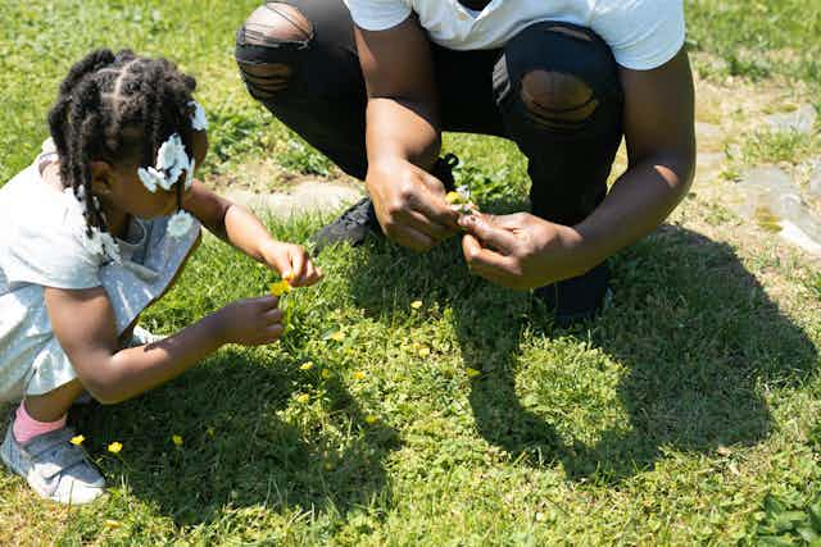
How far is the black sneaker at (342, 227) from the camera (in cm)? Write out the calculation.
Edge pixels: (313, 255), (374, 213)
Physical span across the view ≈ 24.8 cm
Apparent span = √((374 − 313)² + (255 − 213)²) = 74 px
Focal length ≈ 930 px
Depth = focal length × physical span ÷ apparent span = 930 × 24.8 ÷ 74 = 311.7 cm
